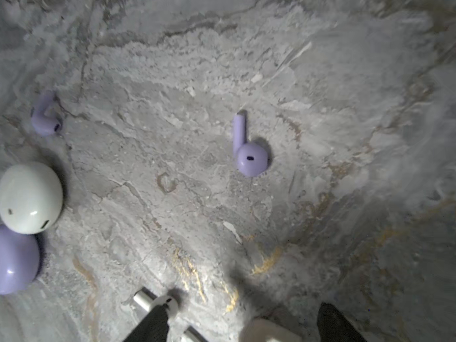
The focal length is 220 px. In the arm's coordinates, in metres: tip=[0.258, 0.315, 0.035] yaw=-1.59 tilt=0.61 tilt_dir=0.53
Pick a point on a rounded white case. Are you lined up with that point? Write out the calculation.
Rounded white case: at (29, 197)
Where the gripper would land if lowered straight down: (256, 294)
Gap right in the picture ≈ -0.156 m
Gap up in the picture ≈ 0.049 m
Picture right, in the arm's axes = (cos(yaw), sin(yaw)) = (cos(-1.59), sin(-1.59)) = (-0.019, -1.000)
Picture up, in the arm's axes = (-sin(yaw), cos(yaw)) = (1.000, -0.019)
Move = gap right × picture right + gap up × picture up = -0.156 × (-0.019, -1.000) + 0.049 × (1.000, -0.019) = (0.052, 0.155) m
Target = tip + move = (0.258, 0.315) + (0.052, 0.155) = (0.310, 0.470) m
Distance to move = √(0.052² + 0.155²) = 0.163 m
Lined up (within 0.02 m)? 0.163 ≥ 0.02, so no
